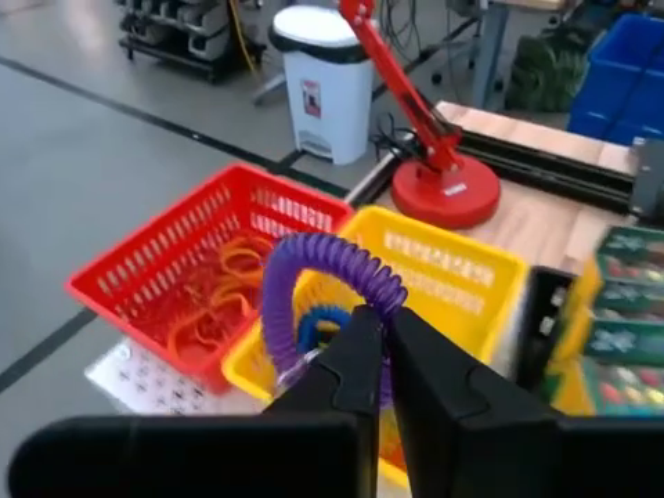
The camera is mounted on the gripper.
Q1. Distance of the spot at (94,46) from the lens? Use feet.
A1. 11.5 ft

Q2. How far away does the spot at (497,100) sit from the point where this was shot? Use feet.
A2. 8.2 ft

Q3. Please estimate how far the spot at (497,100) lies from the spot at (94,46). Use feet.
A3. 9.9 ft

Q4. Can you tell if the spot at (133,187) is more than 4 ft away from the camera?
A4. yes

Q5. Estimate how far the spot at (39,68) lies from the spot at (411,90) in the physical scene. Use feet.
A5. 11.9 ft

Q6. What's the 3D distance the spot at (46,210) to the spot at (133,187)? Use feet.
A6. 1.3 ft

